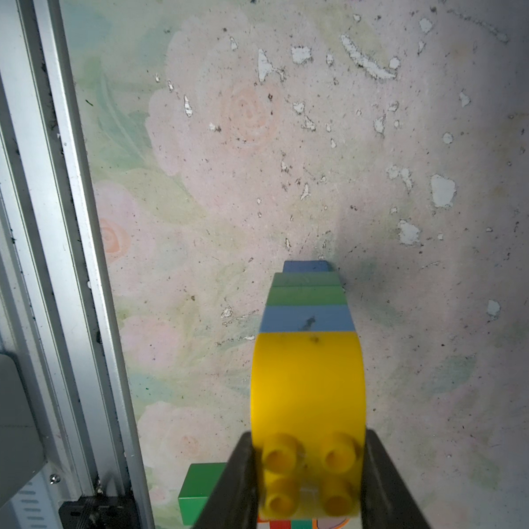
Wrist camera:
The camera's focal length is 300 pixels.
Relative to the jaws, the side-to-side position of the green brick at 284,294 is 8 mm left.
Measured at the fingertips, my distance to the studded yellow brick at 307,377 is 26 mm.
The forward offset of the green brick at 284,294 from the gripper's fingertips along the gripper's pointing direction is 46 mm.
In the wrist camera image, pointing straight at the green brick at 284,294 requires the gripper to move up.
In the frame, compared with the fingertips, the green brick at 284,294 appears higher.
